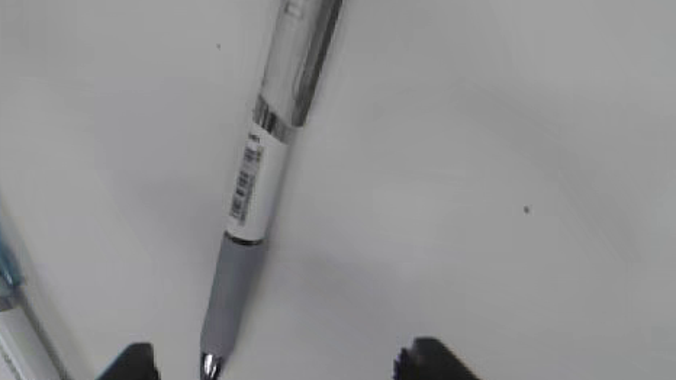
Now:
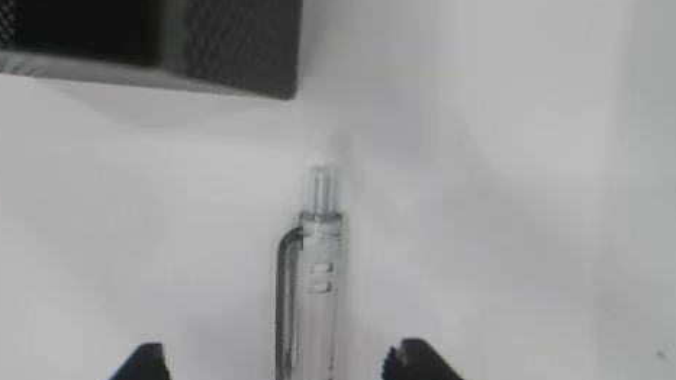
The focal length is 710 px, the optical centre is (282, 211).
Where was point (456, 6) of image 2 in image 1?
out of view
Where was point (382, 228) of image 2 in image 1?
out of view
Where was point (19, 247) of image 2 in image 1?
out of view
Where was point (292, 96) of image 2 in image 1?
out of view
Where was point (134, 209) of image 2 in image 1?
out of view
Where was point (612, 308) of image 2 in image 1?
out of view
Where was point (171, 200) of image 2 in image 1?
out of view
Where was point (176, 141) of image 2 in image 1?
out of view
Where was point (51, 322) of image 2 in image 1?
out of view
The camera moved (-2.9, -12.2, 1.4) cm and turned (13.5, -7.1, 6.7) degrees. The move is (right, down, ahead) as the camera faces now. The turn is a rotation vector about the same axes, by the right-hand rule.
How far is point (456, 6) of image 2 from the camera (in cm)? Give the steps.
In image 1: out of view, so can't triangulate
Depth by eye ≈ 16.5 cm
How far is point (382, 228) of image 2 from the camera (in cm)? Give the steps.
In image 1: out of view, so can't triangulate
Depth by eye ≈ 17.6 cm
